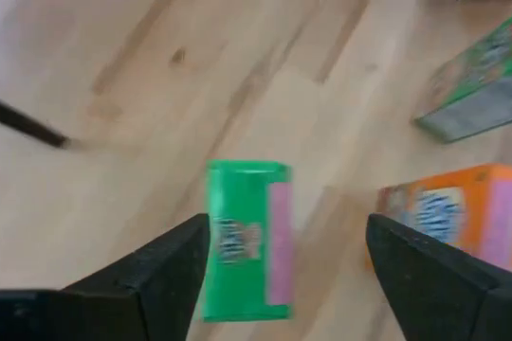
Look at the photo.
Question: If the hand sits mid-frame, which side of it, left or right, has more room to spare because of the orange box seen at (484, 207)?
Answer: Left

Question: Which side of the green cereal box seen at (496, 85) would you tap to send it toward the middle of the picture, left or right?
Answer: Right

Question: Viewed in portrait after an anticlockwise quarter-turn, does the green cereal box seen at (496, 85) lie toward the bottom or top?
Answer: Top

